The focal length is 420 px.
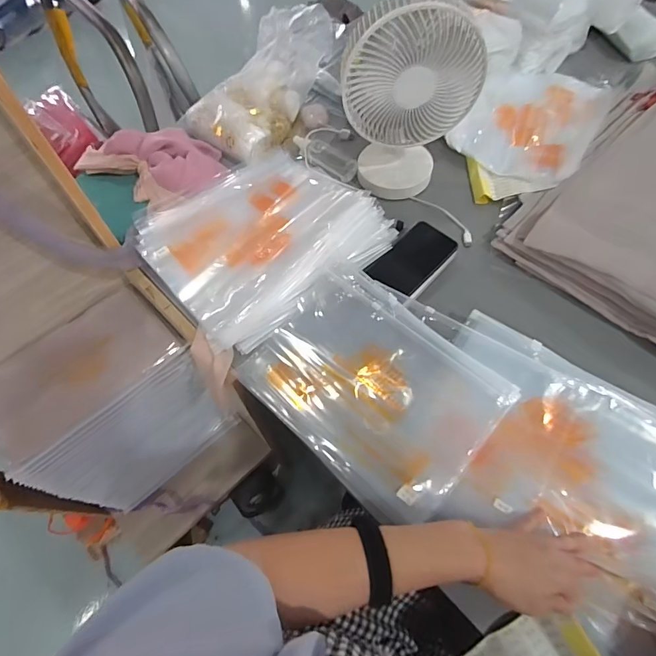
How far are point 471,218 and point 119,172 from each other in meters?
0.591

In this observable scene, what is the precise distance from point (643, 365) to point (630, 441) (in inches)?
4.62

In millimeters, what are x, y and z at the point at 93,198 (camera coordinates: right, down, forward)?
(-404, -222, 712)

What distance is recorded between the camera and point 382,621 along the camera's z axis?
1.654ft

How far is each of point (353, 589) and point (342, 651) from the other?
0.089 metres

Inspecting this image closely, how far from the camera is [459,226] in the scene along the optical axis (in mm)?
667

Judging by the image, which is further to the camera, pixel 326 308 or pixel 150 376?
pixel 150 376

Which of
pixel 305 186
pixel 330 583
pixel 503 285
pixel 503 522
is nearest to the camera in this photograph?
pixel 330 583

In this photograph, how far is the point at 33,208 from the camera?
54.4cm

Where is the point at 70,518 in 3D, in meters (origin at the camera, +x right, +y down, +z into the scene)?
(-0.560, 0.414, 0.891)

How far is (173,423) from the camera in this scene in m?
0.767

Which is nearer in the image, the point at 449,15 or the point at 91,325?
the point at 449,15

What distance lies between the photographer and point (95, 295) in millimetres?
717

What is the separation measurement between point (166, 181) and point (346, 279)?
0.318 metres

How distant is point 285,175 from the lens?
2.318 ft

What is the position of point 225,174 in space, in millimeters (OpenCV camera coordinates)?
(-172, -257, 701)

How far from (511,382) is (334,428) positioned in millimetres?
228

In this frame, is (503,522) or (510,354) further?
(510,354)

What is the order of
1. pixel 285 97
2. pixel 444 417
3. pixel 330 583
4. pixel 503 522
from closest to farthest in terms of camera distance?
pixel 330 583
pixel 503 522
pixel 444 417
pixel 285 97

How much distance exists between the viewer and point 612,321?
22.96 inches

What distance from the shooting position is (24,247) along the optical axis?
1.867ft

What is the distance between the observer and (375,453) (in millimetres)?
515

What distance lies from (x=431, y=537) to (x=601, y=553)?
206 millimetres
